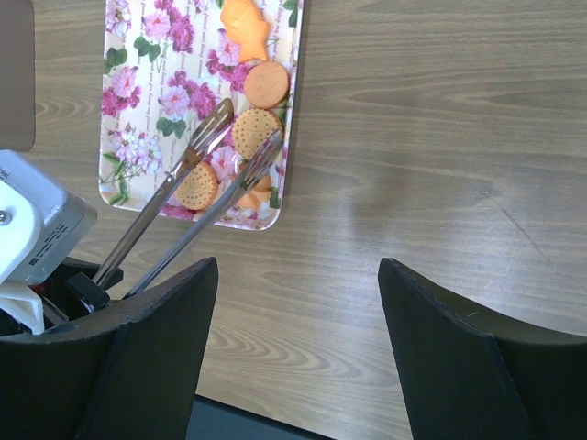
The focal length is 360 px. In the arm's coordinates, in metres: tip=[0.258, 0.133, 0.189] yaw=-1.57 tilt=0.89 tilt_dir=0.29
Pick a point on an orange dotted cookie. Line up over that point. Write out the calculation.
Orange dotted cookie: pixel (253, 127)
Where the gripper would land: (364, 232)
Offset right in the image ≈ -0.095 m
Offset up in the image ≈ 0.094 m
Image right, in the arm's axes = (cos(yaw), sin(yaw)) = (cos(-1.57), sin(-1.57)) = (0.001, -1.000)
Image up, in the arm's axes = (-sin(yaw), cos(yaw)) = (1.000, 0.001)
Move = offset right × image right + offset up × image up = -0.095 × (0.001, -1.000) + 0.094 × (1.000, 0.001) = (0.094, 0.095) m
New position = tip + move = (0.258, 0.133) + (0.094, 0.095) = (0.352, 0.228) m
Distance to move = √(0.094² + 0.095²) = 0.134 m
Lined up already (within 0.02 m)? 0.134 ≥ 0.02, so no
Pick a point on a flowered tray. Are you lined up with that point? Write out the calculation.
Flowered tray: pixel (171, 66)
Where the gripper would land: (364, 232)
Offset right in the image ≈ -0.188 m
Offset up in the image ≈ 0.164 m
Image right, in the arm's axes = (cos(yaw), sin(yaw)) = (cos(-1.57), sin(-1.57)) = (0.001, -1.000)
Image up, in the arm's axes = (-sin(yaw), cos(yaw)) = (1.000, 0.001)
Move = offset right × image right + offset up × image up = -0.188 × (0.001, -1.000) + 0.164 × (1.000, 0.001) = (0.164, 0.188) m
New position = tip + move = (0.258, 0.133) + (0.164, 0.188) = (0.422, 0.321) m
Distance to move = √(0.164² + 0.188²) = 0.249 m
Lined up (within 0.02 m)? 0.249 ≥ 0.02, so no
